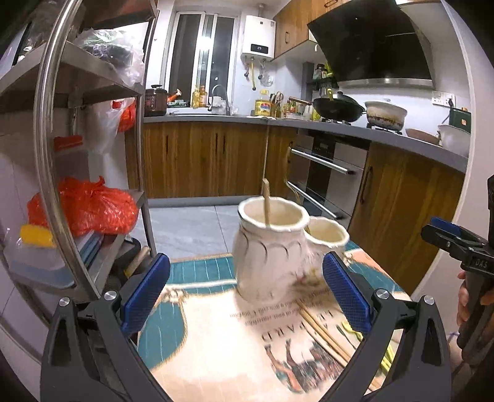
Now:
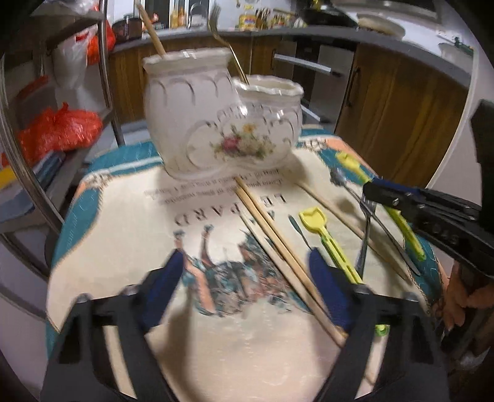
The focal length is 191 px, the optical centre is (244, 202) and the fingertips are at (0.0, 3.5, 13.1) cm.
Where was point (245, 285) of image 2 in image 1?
[318, 372]
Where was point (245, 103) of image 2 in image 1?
[312, 252]
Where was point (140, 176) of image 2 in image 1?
[217, 297]
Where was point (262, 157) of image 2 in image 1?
[316, 286]
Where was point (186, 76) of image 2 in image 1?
[284, 243]
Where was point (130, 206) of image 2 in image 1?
[219, 326]
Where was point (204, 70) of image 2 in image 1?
[295, 238]
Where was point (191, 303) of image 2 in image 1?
[287, 388]
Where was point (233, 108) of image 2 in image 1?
[306, 258]
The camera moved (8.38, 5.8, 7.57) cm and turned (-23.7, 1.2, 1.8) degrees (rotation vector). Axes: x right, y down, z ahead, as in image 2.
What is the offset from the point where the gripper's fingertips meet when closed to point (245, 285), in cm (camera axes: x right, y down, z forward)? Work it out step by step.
In image 1: (318, 372)
Lens distortion: too large to triangulate
Depth by eye ≈ 12.9 cm
Right of the camera ≈ 0.1 cm
Down from the camera ≈ 6.0 cm
From the fingertips = (right, down, depth) - fingertips = (0.1, 6.0, 12.9) - (0.0, 3.5, 13.1) = (0.1, 2.5, -0.2) cm
Would the fingertips close on that exact spot? no
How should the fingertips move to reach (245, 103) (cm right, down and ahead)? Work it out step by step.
In image 1: (312, 252)
Lens distortion: too large to triangulate
Depth by eye ≈ 16.3 cm
Right of the camera ≈ 0.1 cm
Down from the camera ≈ -9.4 cm
From the fingertips = (right, down, depth) - fingertips = (0.1, -9.4, 16.3) - (0.0, 3.5, 13.1) = (0.1, -12.9, 3.2) cm
Would the fingertips close on that exact spot? no
